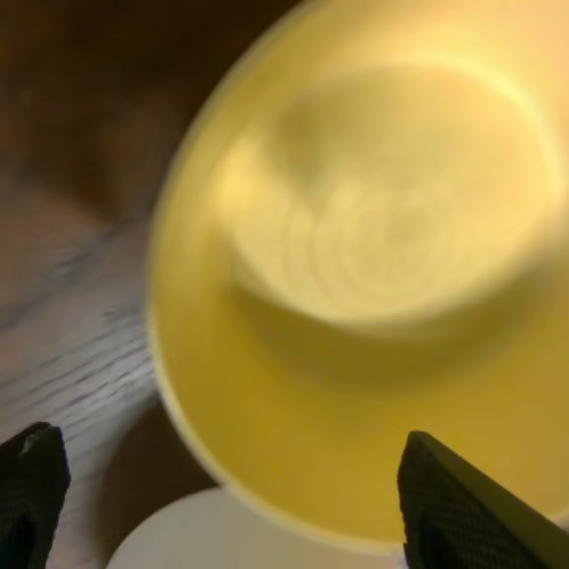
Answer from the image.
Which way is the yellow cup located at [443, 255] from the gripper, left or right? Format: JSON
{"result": "right"}
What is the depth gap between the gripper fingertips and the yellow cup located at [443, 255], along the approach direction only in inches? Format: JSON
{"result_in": 2.3}
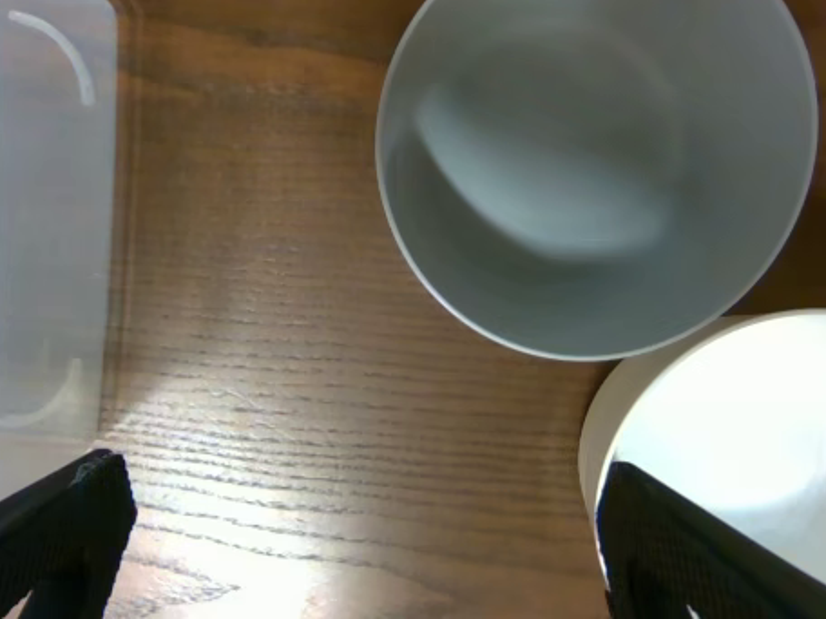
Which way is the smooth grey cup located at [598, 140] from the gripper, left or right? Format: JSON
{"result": "right"}
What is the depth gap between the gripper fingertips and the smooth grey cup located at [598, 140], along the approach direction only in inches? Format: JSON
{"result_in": 5.3}
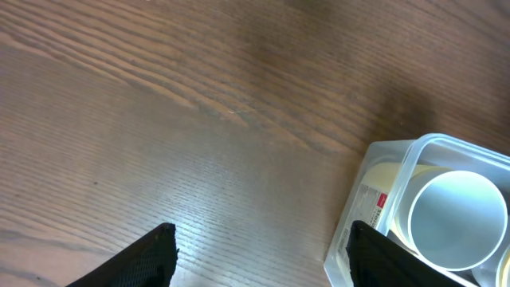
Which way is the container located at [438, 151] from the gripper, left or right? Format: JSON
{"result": "right"}
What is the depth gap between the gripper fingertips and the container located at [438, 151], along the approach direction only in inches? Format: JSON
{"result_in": 4.7}
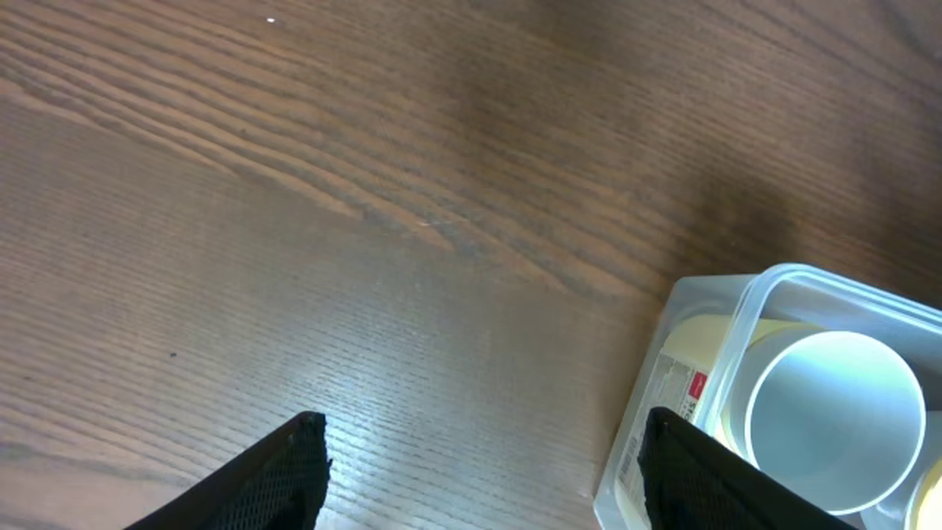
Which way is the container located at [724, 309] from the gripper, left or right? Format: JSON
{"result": "right"}
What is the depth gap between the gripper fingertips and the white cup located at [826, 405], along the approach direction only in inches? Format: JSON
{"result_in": 4.3}
